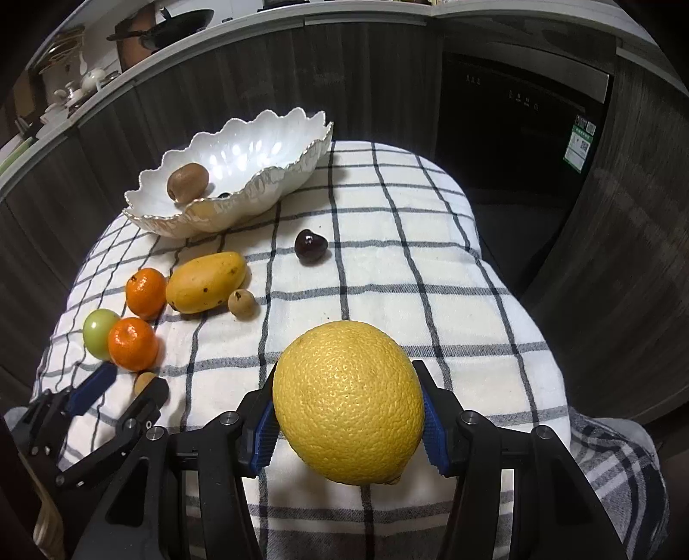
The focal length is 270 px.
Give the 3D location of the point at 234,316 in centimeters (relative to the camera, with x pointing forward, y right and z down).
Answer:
(20.1, -9.3, 1.6)

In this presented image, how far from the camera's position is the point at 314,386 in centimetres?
7.6

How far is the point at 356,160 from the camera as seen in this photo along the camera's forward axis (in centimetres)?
34.3

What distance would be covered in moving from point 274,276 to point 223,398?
0.110 metres

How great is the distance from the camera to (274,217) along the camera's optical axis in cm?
27.6

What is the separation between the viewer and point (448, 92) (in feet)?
1.890

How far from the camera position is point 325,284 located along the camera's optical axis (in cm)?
21.3

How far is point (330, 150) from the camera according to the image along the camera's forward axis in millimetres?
369

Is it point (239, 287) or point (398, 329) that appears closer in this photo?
point (398, 329)

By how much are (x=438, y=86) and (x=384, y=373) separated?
913mm

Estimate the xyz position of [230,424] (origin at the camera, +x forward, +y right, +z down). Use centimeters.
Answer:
(7.1, -3.7, 4.0)

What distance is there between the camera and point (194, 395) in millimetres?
160

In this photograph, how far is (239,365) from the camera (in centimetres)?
17.5

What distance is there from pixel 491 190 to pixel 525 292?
0.487 meters

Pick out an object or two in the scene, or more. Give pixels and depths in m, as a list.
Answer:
- big lemon [348,403]: 0.072 m

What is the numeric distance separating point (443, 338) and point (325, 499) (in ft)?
0.430

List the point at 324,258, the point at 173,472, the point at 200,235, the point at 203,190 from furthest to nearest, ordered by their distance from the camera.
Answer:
the point at 203,190
the point at 200,235
the point at 324,258
the point at 173,472

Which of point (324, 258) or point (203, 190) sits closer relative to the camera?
point (324, 258)
